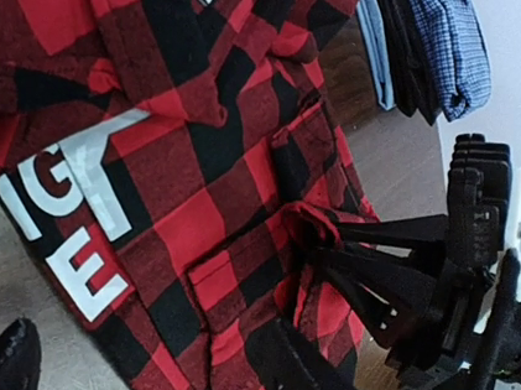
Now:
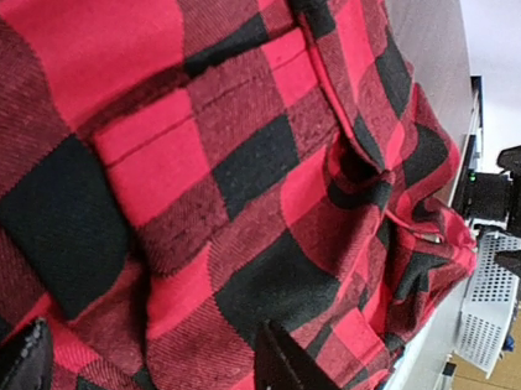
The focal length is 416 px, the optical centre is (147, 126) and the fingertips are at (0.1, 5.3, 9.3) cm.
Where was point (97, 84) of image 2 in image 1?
[189, 254]
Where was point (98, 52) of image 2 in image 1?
[190, 241]
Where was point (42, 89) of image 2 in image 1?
[169, 261]
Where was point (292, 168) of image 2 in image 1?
[280, 280]
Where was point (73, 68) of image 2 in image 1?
[180, 250]
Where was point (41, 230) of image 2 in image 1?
[162, 318]
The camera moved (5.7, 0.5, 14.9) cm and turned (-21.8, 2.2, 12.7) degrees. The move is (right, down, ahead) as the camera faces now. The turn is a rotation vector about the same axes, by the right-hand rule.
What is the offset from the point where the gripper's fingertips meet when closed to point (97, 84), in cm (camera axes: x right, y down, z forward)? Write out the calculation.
In image 1: (189, 254)
Lens distortion: too large to triangulate
Depth ≈ 9.1 cm
Right of the camera = (x - centre x) × depth / focal length = (97 - 147) × 9.1 / 416 = -1.1 cm
Down from the camera = (y - centre y) × depth / focal length = (84 - 126) × 9.1 / 416 = -0.9 cm
Offset = (right, down, depth) - fingertips = (-1.1, -0.9, 9.1) - (0.1, 5.3, 9.3) = (-1.2, -6.2, -0.2) cm
Would closing now pinch that exact spot? no
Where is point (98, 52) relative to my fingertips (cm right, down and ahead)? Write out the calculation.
In image 1: (190, 241)
Lens distortion: too large to triangulate
Depth ≈ 9.0 cm
Right of the camera = (x - centre x) × depth / focal length = (98 - 147) × 9.0 / 416 = -1.1 cm
Down from the camera = (y - centre y) × depth / focal length = (52 - 126) × 9.0 / 416 = -1.6 cm
Offset = (right, down, depth) - fingertips = (-1.1, -1.6, 9.0) - (0.1, 5.3, 9.3) = (-1.2, -6.9, -0.3) cm
Would closing now pinch that exact spot? no
